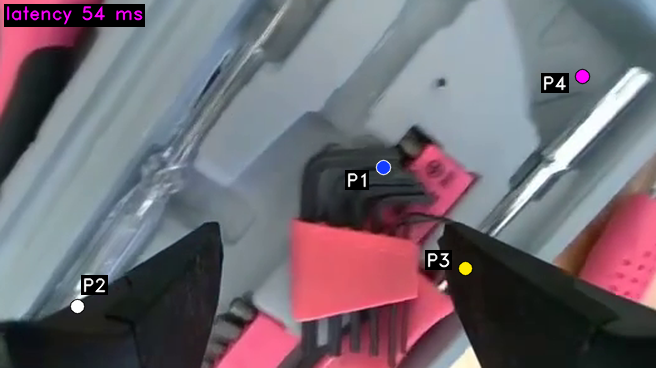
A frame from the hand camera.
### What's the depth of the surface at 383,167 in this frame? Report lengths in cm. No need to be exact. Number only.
12

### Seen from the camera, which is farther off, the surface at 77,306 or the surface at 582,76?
surface at 582,76

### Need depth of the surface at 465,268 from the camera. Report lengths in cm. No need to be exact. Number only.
10

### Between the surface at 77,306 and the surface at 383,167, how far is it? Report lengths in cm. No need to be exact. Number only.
9

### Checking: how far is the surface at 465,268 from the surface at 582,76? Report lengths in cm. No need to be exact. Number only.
8

